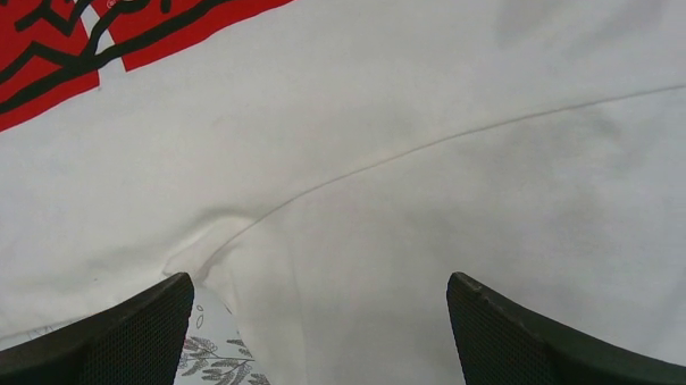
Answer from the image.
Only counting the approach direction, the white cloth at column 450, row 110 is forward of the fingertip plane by 75mm.
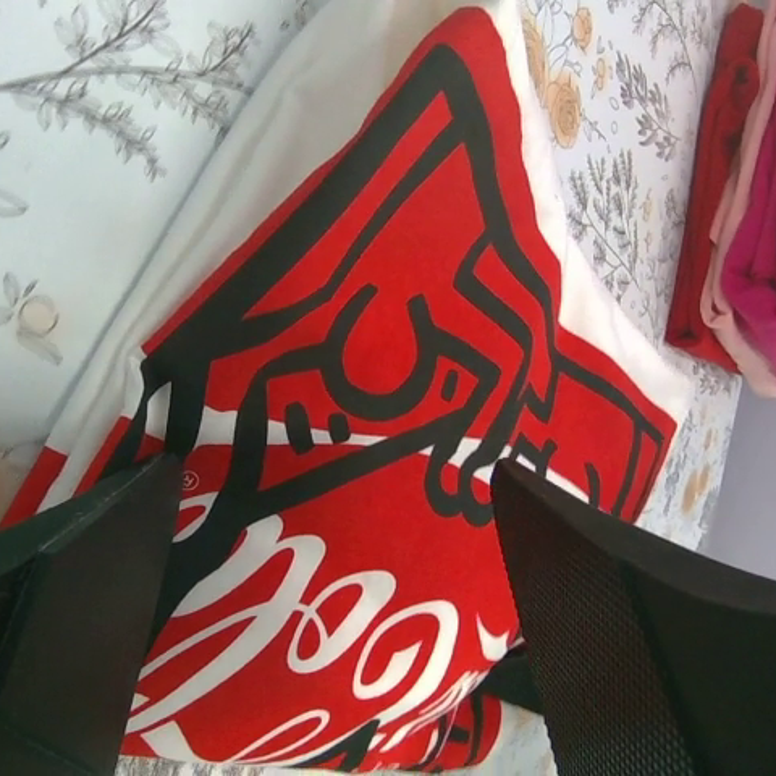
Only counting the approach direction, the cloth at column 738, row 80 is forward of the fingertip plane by 325mm.
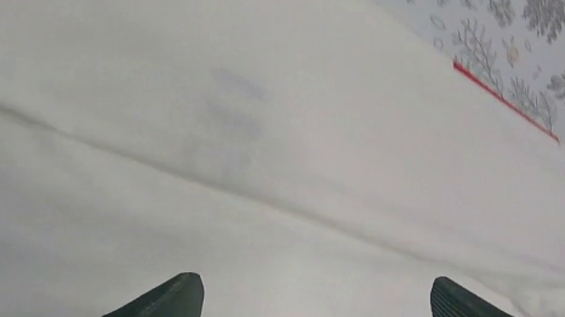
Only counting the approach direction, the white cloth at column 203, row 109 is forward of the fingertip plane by 92mm.
